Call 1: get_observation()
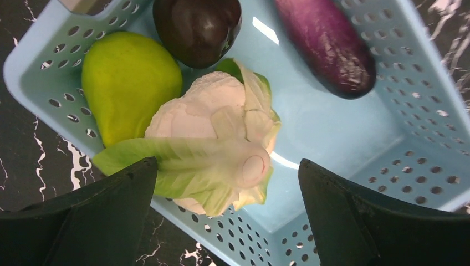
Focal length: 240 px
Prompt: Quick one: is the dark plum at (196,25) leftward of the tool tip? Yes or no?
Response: Yes

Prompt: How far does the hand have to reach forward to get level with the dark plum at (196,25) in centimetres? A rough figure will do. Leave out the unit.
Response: 7

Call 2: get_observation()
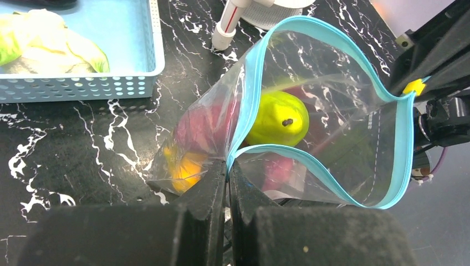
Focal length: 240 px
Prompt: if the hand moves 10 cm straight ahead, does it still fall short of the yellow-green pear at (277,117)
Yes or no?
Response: No

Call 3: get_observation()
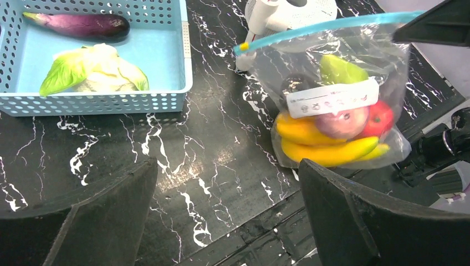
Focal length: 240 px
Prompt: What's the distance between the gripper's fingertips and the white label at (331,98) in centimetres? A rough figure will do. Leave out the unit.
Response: 22

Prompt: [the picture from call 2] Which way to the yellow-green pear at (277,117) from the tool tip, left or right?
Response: right

